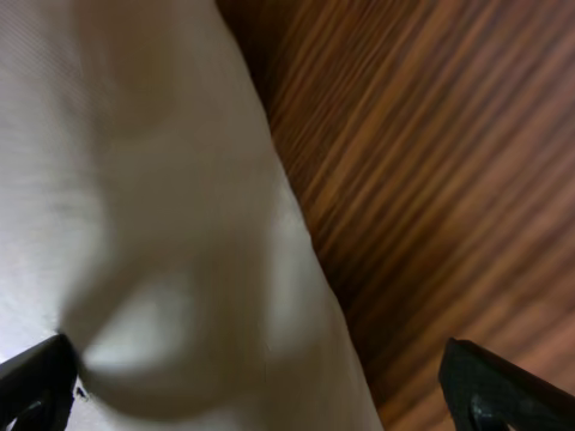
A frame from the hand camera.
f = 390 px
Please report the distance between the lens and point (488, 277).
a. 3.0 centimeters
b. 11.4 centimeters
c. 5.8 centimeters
b
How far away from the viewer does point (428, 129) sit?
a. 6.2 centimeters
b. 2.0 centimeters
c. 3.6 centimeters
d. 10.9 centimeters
d
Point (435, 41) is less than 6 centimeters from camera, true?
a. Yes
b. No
b
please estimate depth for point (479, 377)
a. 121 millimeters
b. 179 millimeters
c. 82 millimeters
c
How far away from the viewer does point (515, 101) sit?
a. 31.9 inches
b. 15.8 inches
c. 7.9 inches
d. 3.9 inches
d
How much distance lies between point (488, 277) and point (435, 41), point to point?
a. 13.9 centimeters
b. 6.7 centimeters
b
